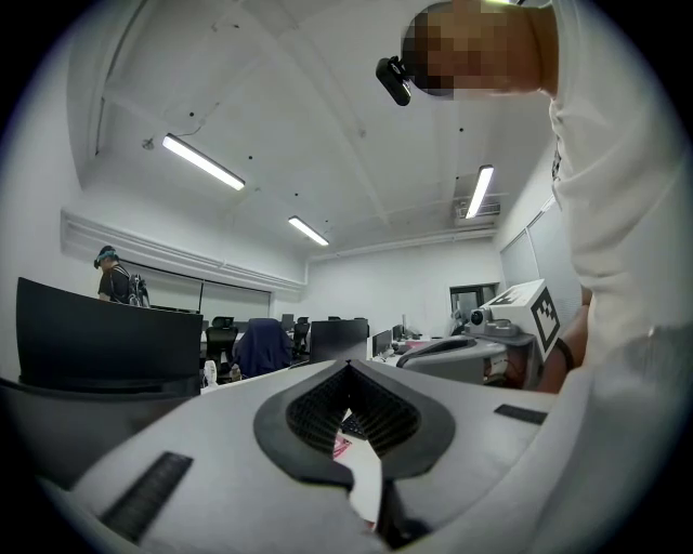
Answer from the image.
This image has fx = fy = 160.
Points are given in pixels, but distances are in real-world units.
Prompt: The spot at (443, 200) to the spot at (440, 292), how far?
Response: About 1.95 m.

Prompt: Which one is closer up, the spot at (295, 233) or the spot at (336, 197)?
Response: The spot at (336, 197).

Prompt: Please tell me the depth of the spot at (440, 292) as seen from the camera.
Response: About 3.38 m.

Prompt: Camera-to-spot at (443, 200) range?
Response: About 2.65 m.

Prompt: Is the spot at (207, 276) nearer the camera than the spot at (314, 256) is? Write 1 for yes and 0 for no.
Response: 1

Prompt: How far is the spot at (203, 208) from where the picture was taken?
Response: About 2.47 m.

